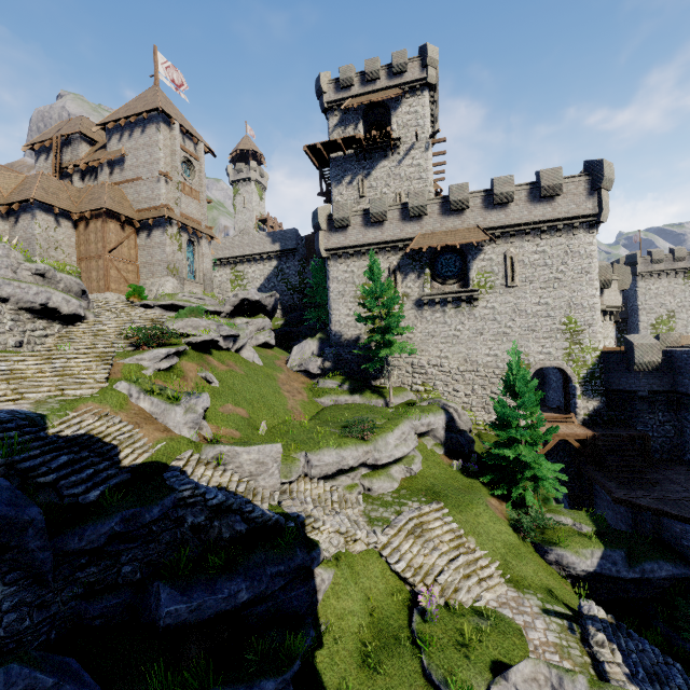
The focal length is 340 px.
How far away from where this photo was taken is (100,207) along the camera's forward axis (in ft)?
87.3

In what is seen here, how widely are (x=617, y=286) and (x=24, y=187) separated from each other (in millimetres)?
47429

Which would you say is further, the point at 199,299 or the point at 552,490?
the point at 199,299

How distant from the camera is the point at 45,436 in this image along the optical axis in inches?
404

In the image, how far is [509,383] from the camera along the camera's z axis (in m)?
18.2

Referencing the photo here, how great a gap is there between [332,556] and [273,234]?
39.7 m

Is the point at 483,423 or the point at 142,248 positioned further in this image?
the point at 142,248

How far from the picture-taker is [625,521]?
58.0ft

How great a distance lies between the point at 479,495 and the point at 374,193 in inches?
1090

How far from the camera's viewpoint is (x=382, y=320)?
24.1 m

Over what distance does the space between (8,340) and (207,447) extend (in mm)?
11355

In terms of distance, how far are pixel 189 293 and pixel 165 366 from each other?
14329mm

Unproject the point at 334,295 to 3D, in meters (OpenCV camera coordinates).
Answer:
(-0.85, -4.09, 28.77)

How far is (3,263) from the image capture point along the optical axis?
16.5 metres

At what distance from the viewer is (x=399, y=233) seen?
26906 millimetres

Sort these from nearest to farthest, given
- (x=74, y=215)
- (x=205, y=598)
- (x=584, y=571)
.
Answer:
(x=205, y=598) < (x=584, y=571) < (x=74, y=215)

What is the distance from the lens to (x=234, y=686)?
797cm

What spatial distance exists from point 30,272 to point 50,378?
784cm

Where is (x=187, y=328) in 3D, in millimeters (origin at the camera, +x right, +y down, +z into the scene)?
(-9285, -982, 20281)

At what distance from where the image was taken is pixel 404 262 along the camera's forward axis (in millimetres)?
27203

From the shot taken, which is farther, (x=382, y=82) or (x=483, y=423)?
(x=382, y=82)

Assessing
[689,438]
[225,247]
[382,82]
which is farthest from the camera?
[225,247]

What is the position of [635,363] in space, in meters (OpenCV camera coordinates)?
(18.26, 1.19, 21.69)
